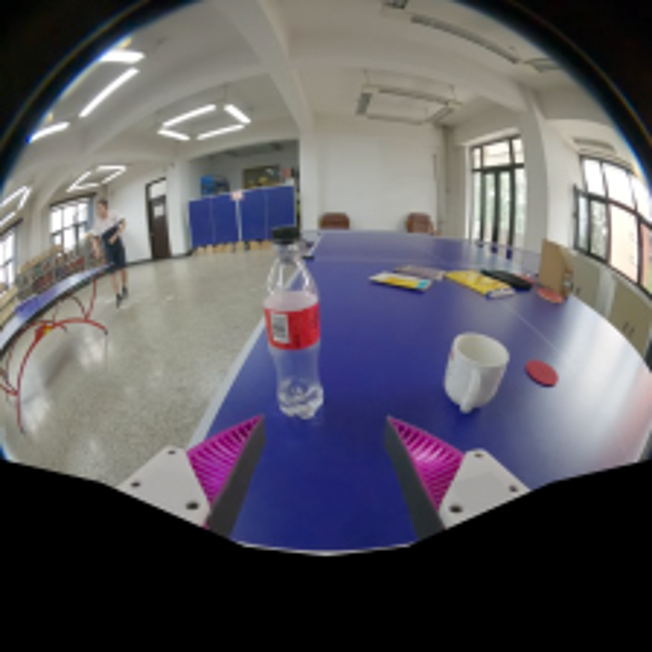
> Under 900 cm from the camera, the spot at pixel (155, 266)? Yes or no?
yes
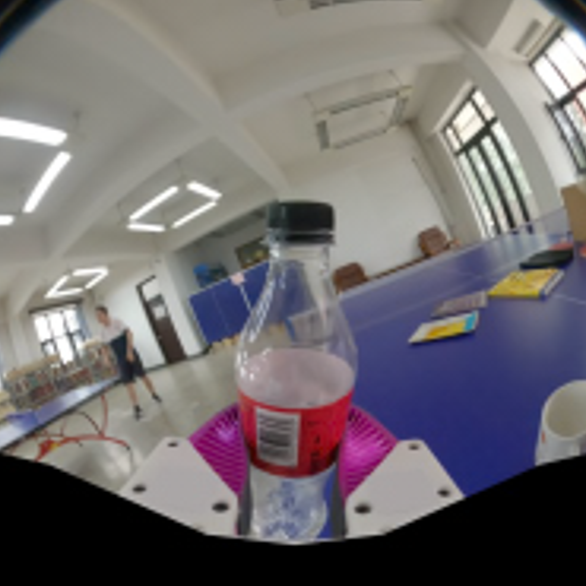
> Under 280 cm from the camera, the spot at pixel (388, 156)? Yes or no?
no
